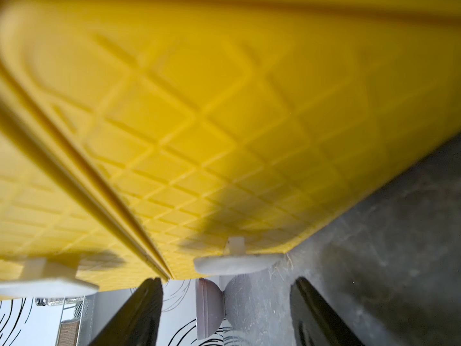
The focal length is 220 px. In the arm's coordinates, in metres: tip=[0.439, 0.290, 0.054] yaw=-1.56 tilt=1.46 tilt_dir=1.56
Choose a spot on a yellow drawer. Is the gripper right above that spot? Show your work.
Yellow drawer: pixel (230, 102)
Going straight down, the gripper lands at: (226, 288)
Error right in the picture ≈ 0.024 m
Error up in the picture ≈ 0.080 m
Picture right, in the arm's axes = (cos(yaw), sin(yaw)) = (cos(-1.56), sin(-1.56)) = (0.011, -1.000)
Picture up, in the arm's axes = (-sin(yaw), cos(yaw)) = (1.000, 0.011)
Move = error right × picture right + error up × picture up = 0.024 × (0.011, -1.000) + 0.080 × (1.000, 0.011) = (0.080, -0.023) m
New position = tip + move = (0.439, 0.290) + (0.080, -0.023) = (0.519, 0.267) m
Distance to move = √(0.080² + (-0.023)²) = 0.083 m
Lined up (within 0.02 m)? 0.083 ≥ 0.02, so no
